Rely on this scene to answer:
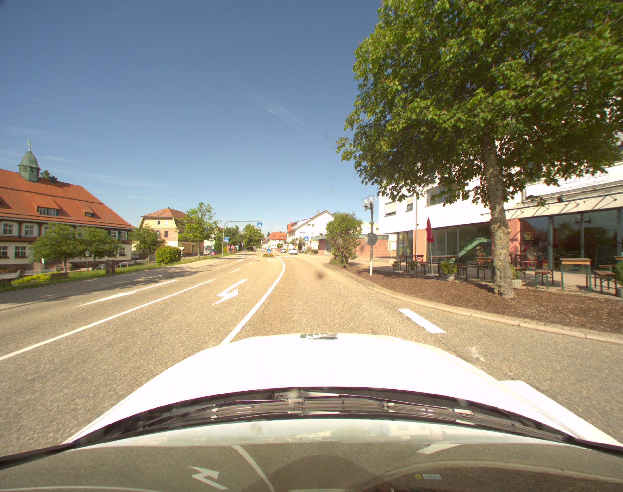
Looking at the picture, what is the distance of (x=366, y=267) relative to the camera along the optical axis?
45.1 ft

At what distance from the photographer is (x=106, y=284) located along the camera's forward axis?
9498mm

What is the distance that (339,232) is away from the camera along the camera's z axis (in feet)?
52.4

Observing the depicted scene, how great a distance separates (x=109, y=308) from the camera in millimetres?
5774

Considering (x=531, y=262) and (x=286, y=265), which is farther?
(x=286, y=265)

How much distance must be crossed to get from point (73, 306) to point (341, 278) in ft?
29.6

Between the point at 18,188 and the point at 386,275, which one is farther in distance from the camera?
the point at 18,188

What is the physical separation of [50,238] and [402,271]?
162 ft

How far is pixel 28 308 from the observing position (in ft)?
19.5

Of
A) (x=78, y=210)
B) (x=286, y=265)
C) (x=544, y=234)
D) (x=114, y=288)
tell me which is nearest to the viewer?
(x=114, y=288)

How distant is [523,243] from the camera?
37.1ft

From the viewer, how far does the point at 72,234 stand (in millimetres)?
36770

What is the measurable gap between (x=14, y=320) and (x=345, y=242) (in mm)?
13394

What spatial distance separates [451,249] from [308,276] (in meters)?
16.6

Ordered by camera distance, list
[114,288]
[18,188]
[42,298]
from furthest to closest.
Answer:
[18,188] > [114,288] > [42,298]

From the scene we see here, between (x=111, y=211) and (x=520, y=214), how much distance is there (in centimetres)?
6931

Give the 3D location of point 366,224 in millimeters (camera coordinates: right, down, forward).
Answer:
(12186, -4685, 55922)

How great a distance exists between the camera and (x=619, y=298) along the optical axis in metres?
4.97

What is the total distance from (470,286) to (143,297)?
9713mm

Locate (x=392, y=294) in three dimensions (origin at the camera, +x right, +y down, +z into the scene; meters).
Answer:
(2.29, 1.48, 6.93)

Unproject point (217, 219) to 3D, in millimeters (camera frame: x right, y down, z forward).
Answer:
(-11706, -2900, 27633)

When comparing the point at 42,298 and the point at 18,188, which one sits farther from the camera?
the point at 18,188

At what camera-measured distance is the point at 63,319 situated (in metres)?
4.99
